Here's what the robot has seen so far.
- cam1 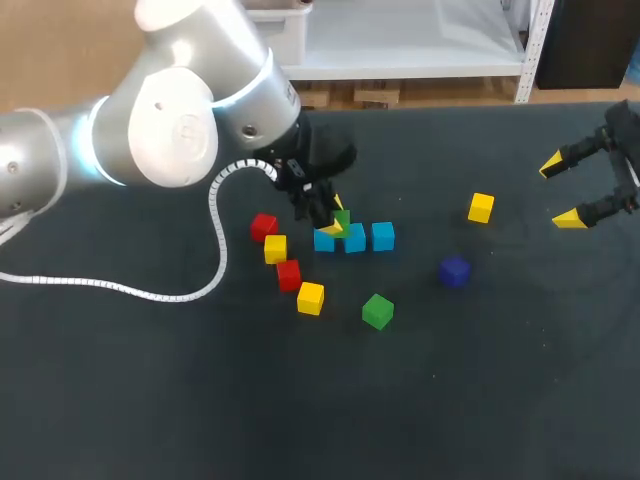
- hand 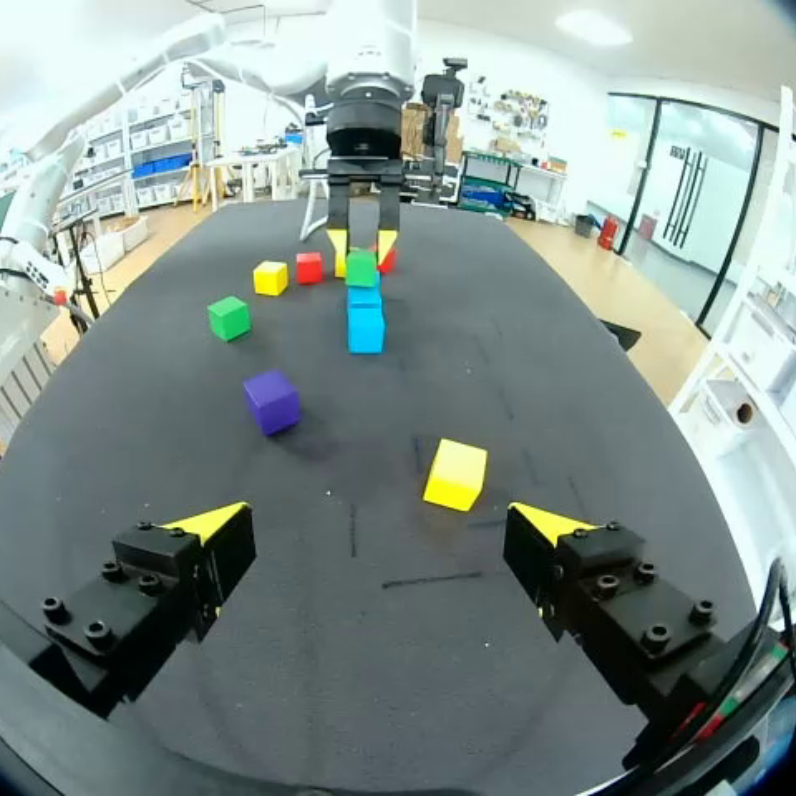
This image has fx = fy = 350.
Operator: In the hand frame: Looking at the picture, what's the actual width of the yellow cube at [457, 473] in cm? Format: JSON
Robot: {"result_cm": 3.3}
